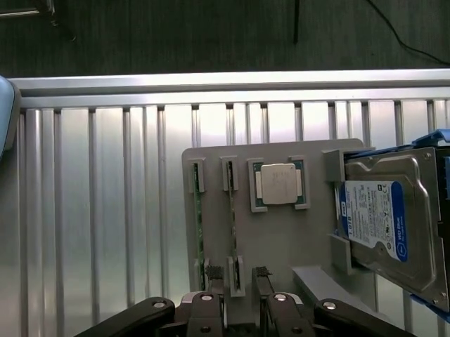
Does reaching the hard drive with the camera take a longer move than reaching the square silver processor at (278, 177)?

no

Lowering the maximum range of a depth filter until one of the hard drive or the square silver processor is dropped, which goes first?

the square silver processor

Suppose someone mistakenly exchanged the positions of the hard drive and the square silver processor. Would the square silver processor end up on the left or right of the hard drive from this camera's view?

right

If this photo were flipped top-to-bottom, would the square silver processor appear to the left or right of the hard drive?

left

